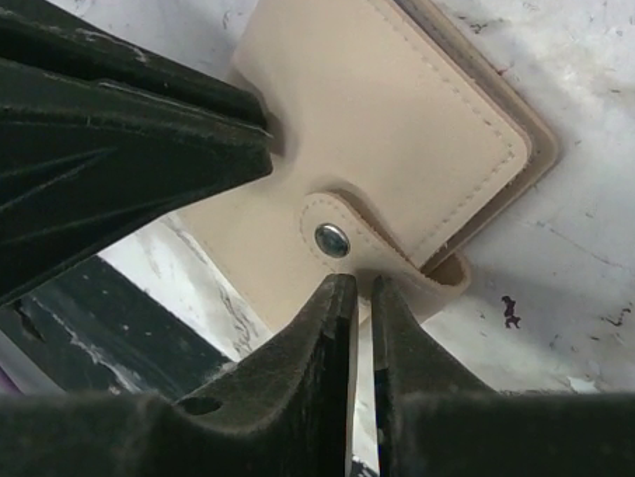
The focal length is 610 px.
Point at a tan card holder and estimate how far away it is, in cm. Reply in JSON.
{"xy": [412, 142], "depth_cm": 13.3}
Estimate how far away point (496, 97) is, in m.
0.132
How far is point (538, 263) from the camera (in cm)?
14.5
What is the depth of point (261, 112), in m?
0.154
